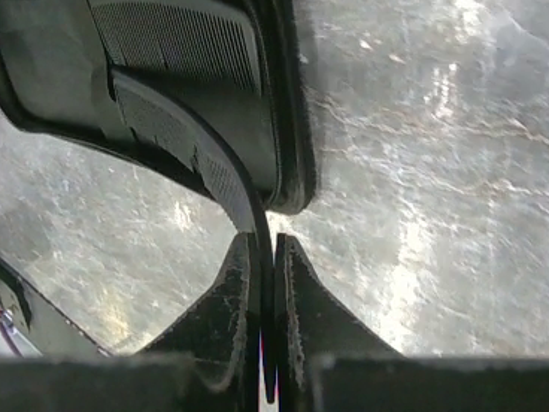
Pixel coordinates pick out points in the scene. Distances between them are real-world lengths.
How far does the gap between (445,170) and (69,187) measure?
0.267 metres

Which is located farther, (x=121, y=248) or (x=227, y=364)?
(x=121, y=248)

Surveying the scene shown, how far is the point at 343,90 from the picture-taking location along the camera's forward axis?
0.610ft

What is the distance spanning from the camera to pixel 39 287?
0.528 m

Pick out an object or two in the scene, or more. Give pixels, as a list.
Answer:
- slim black comb (196, 150)

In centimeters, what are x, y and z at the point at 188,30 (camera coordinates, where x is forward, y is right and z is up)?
(20.2, -3.0, 6.2)

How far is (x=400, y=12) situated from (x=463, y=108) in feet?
0.105

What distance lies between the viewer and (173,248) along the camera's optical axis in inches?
12.54

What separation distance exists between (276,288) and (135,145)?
0.606 feet

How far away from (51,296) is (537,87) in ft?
1.532

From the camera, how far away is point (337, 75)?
0.185 metres

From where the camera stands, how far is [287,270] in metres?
0.118

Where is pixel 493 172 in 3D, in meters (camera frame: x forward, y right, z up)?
(0.166, 0.063, 0.010)

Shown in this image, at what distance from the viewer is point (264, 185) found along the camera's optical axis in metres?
0.217

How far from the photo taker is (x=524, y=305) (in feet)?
0.602

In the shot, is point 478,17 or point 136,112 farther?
point 136,112

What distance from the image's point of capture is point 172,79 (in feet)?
0.742

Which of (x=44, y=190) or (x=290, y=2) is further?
(x=44, y=190)
